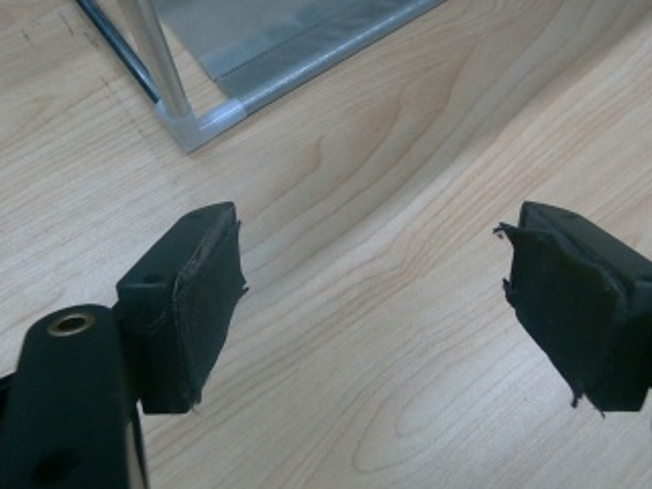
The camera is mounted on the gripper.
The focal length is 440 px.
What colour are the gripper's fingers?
The gripper's fingers are black.
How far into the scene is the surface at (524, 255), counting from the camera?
101 mm
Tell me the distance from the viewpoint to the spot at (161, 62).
163 mm
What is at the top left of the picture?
Part of a tubular frame with a grey sheet
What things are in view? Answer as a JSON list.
["gripper fingers", "wood-grain surface", "frame with grey tubes", "grey sheet"]
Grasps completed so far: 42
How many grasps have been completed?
42 grasps have been completed so far.
